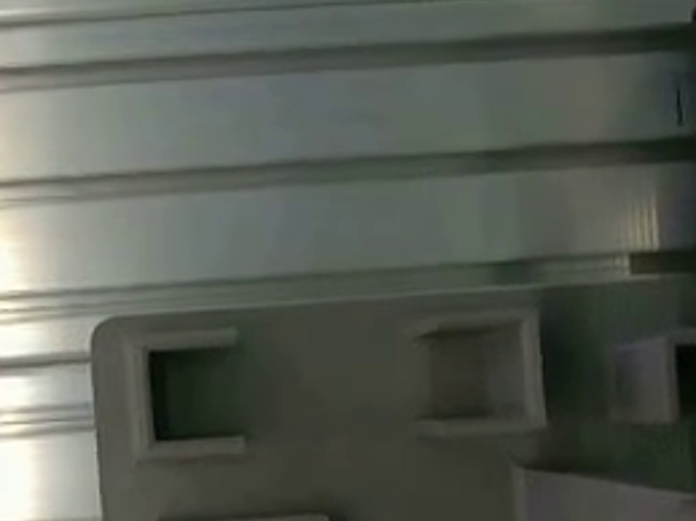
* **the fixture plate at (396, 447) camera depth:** 366 mm
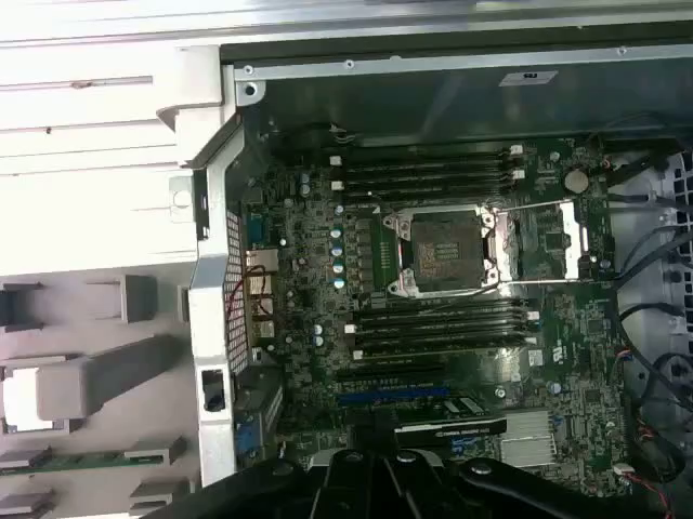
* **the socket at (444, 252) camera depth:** 358 mm
